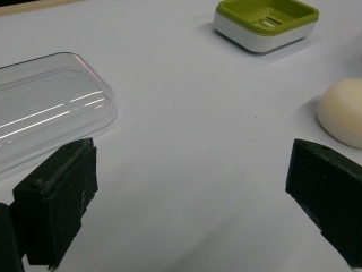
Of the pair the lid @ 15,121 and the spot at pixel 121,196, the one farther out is the lid @ 15,121.
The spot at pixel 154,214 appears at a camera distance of one hundred sixty-six millimetres.
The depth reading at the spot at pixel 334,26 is four hundred three millimetres.
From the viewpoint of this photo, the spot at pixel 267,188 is one hundred eighty-nine millimetres away.
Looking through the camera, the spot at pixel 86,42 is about two hundred ninety-five millimetres away.
